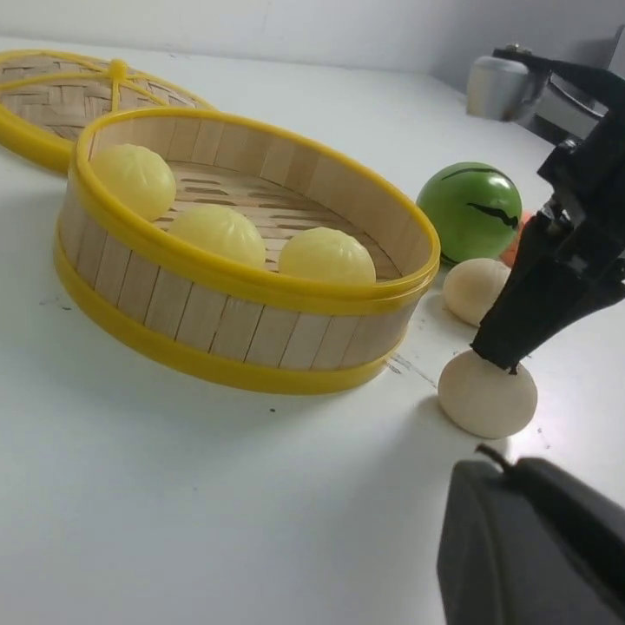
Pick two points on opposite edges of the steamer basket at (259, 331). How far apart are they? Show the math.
Real size ≈ 19.9 cm
Edge pixels: (66, 195), (413, 311)
Size in the image = sqrt((413 - 66)^2 + (311 - 195)^2) = 366 px
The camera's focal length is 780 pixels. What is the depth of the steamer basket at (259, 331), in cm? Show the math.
Distance from the camera = focal length * real size / size in the image = 780 * 19.9 / 366 = 42.4 cm
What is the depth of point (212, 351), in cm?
39.5
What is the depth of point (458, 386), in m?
0.419
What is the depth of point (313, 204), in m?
0.553
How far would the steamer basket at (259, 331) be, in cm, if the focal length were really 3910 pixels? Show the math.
Distance from the camera = focal length * real size / size in the image = 3910 * 19.9 / 366 = 212.6 cm
